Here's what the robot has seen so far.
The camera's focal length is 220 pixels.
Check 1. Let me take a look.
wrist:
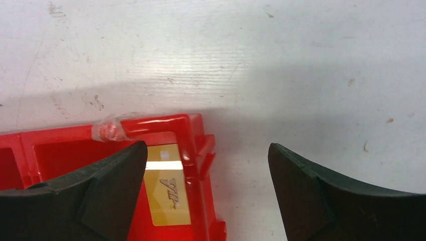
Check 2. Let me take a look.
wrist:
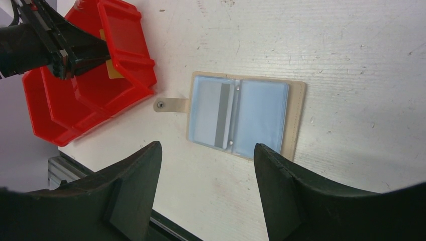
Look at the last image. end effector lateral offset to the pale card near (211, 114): Right 0.3 cm
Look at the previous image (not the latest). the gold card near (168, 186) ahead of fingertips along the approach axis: 0.9 cm
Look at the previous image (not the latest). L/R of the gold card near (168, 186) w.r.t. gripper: Left
